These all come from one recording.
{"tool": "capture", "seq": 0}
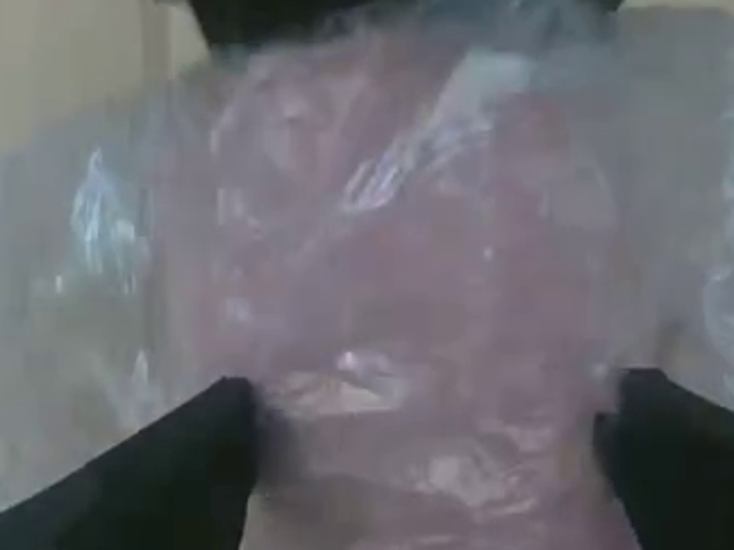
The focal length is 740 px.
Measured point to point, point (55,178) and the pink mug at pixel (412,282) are 86 mm apart.
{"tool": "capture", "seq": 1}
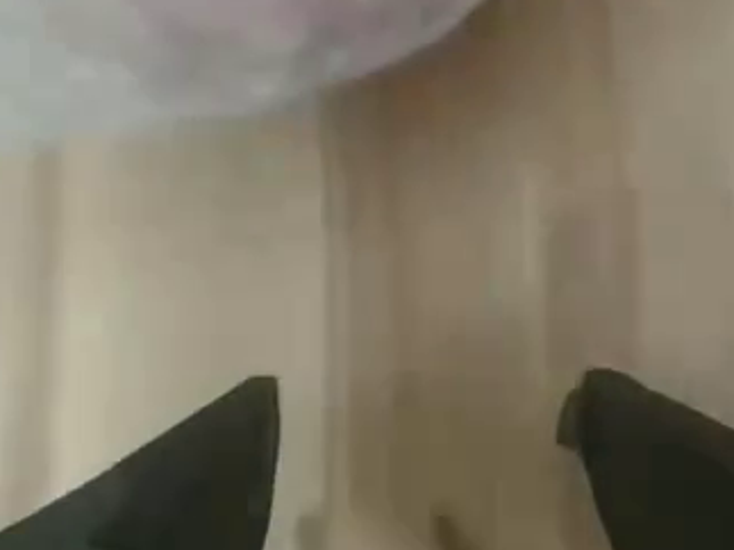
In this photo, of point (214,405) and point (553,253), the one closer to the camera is point (214,405).
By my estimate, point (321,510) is 128 mm from the camera.
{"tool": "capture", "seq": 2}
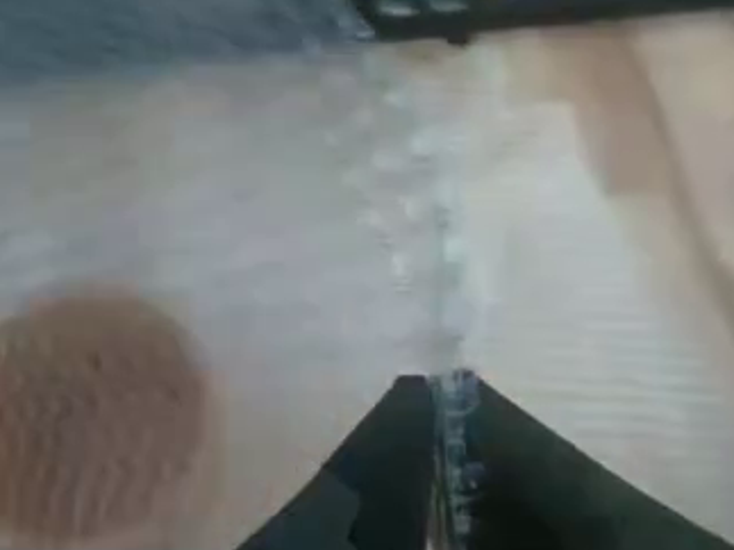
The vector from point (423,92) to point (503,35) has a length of 70 mm.
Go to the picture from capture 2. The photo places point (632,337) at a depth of 367 mm.
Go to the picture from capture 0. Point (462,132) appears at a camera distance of 104 mm.
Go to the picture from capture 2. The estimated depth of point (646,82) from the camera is 442 mm.
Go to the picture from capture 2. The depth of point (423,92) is 427 mm.
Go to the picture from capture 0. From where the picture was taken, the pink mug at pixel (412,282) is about 103 mm away.
